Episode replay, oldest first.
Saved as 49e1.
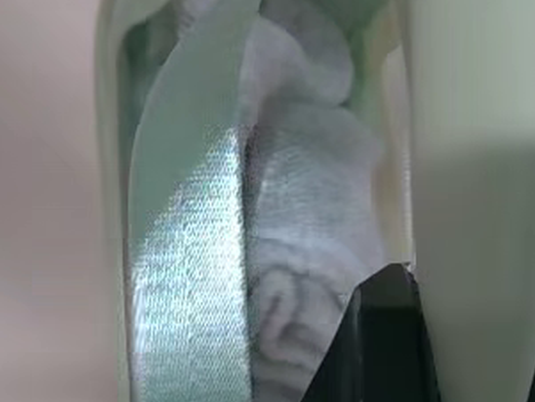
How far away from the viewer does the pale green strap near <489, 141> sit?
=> 0.067 meters
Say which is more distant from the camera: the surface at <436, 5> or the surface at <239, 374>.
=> The surface at <239, 374>
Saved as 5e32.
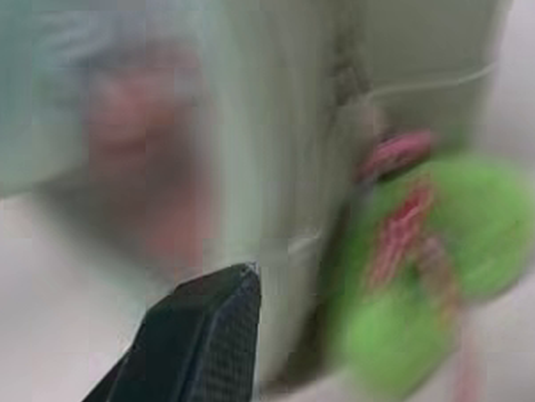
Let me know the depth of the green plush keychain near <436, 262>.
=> 0.199 meters
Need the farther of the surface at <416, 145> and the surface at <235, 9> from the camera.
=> The surface at <416, 145>
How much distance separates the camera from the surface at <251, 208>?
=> 0.149 meters
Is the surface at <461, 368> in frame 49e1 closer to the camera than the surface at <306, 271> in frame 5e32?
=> Yes
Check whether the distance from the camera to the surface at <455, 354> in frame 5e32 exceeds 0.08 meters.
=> Yes
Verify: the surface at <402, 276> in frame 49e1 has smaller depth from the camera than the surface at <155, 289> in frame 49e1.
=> Yes
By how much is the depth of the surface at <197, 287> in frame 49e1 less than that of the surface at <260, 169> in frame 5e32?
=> 0.038 meters
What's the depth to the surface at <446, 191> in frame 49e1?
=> 0.068 meters
